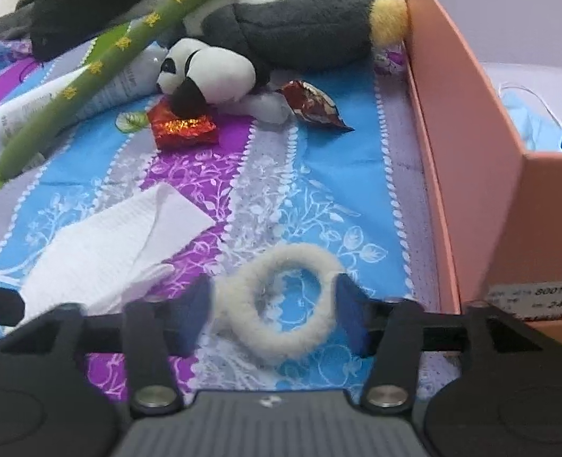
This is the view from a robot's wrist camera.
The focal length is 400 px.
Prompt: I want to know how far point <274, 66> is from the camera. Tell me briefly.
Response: About 375 millimetres.

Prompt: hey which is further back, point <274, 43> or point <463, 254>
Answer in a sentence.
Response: That's point <274, 43>.

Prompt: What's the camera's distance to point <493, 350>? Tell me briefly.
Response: Around 68 millimetres.

